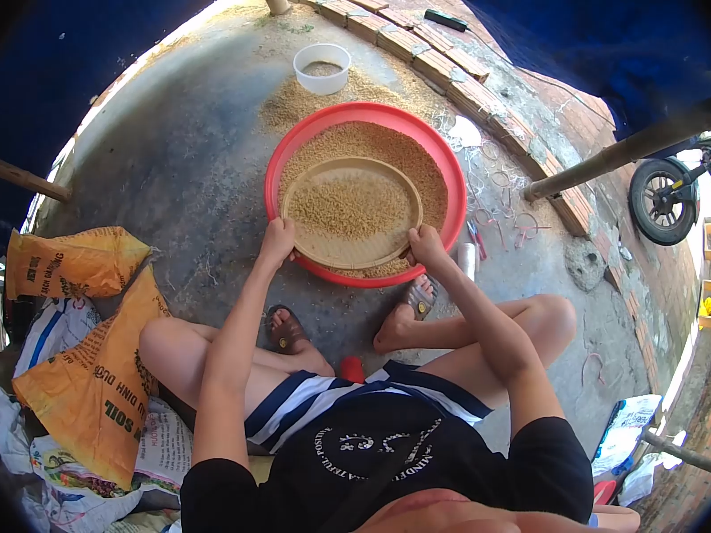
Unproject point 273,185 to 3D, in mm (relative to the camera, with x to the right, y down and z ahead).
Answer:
(-187, -185, 584)

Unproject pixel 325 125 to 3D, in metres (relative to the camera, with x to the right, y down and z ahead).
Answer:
(-0.079, -0.367, 0.642)

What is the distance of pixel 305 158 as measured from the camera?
636 mm

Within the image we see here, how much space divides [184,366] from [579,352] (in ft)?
3.70

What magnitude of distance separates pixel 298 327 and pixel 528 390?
0.52m

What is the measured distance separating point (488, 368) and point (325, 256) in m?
0.34

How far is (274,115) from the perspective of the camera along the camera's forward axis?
0.73m

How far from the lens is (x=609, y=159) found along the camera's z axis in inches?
14.66

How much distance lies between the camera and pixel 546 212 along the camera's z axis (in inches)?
29.42

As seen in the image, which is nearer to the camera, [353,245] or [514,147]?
[353,245]

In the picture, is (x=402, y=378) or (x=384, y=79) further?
(x=384, y=79)

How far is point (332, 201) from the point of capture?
528 mm

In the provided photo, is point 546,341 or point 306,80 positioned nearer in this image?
point 546,341

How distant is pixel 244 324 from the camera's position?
375 mm

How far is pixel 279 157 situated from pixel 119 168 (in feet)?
2.49

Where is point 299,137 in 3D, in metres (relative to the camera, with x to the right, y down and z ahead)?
(-0.142, -0.322, 0.619)

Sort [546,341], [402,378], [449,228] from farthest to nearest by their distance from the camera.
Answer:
[449,228] > [402,378] > [546,341]

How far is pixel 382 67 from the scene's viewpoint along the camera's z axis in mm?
787

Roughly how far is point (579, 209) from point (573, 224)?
58mm

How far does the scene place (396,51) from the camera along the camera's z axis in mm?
760

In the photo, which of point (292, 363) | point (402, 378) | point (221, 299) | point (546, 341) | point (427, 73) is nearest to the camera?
point (546, 341)

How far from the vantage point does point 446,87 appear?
0.75 m

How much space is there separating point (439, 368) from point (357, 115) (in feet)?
2.08
